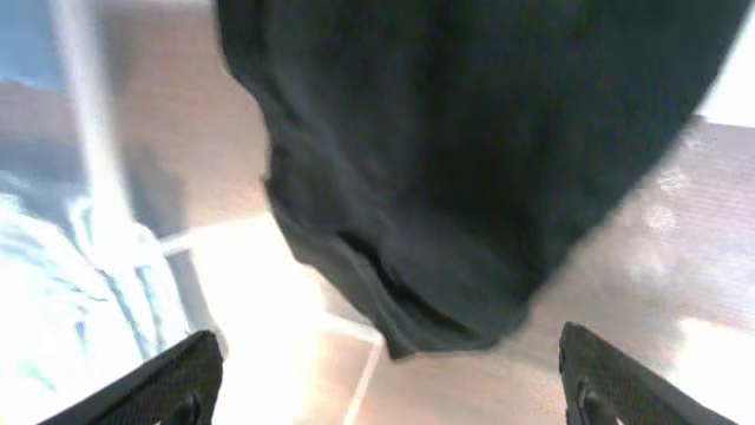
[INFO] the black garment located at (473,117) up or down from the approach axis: up
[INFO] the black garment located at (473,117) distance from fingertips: 11 cm
